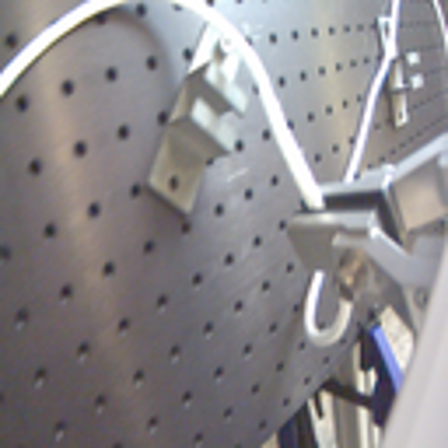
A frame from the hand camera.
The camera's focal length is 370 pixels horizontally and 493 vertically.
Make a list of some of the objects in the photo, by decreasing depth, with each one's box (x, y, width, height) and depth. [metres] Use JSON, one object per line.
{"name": "metal bracket", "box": [378, 18, 46, 112], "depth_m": 0.348}
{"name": "metal bracket", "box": [147, 28, 101, 186], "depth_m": 0.192}

